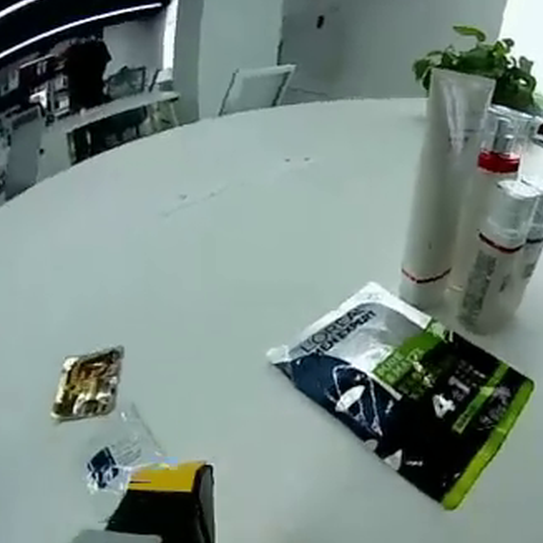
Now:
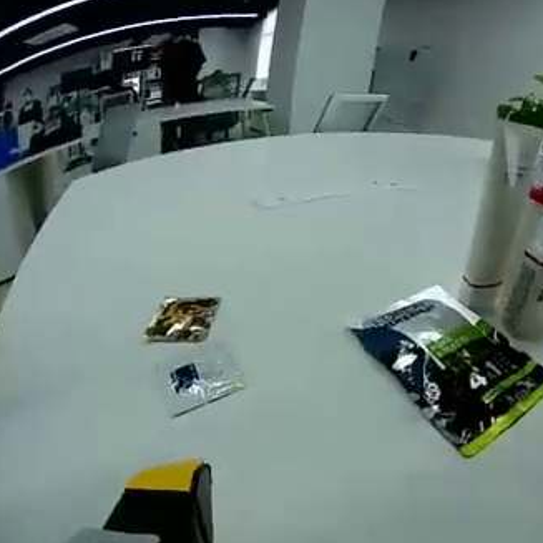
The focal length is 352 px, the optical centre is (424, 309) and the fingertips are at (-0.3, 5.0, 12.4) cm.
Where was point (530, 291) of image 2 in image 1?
[490, 281]
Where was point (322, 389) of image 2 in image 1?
[259, 454]
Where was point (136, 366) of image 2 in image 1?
[51, 457]
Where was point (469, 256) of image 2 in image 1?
[408, 244]
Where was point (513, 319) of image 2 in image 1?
[471, 315]
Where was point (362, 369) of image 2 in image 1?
[301, 416]
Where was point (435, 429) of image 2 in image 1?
[405, 481]
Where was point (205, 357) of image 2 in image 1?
[119, 435]
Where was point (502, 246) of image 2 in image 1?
[447, 227]
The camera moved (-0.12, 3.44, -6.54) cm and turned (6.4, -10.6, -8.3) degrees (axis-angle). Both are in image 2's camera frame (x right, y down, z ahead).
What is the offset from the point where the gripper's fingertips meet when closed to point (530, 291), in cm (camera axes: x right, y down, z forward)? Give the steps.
Match in image 1: (490, 281)
Lens distortion: small
Without the rotation = (490, 281) rotated by (-6.4, 10.6, 8.3) degrees = (561, 335)
Disparity in y = 335 - 291 = 44 px
Pixels from centre = 335 - 309 = 26 px
Depth = (focal length · move down - pixels from centre · move ahead) / disparity = (352 · 3.44 - 26 · (-6.54)) / 44 = (1210.88 - (-170.04)) / 44 = 1380.92 / 44 = 31.4 cm
Right of the camera ≈ 9.8 cm
Down from the camera ≈ -1.7 cm
From the fingertips = (right, down, depth) - fingertips = (9.8, -1.7, 31.4) - (-0.3, 5.0, 12.4) = (10.1, -6.7, 19.0) cm
Between the fingers? no
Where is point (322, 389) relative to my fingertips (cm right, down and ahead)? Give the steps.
Match in image 1: (259, 454)
Lens distortion: too large to triangulate
Estimated depth ≈ 24.9 cm
Right of the camera ≈ -7.6 cm
Down from the camera ≈ 5.9 cm
From the fingertips = (right, down, depth) - fingertips = (-7.6, 5.9, 24.9) - (-0.3, 5.0, 12.4) = (-7.3, 0.9, 12.5) cm
Between the fingers? no
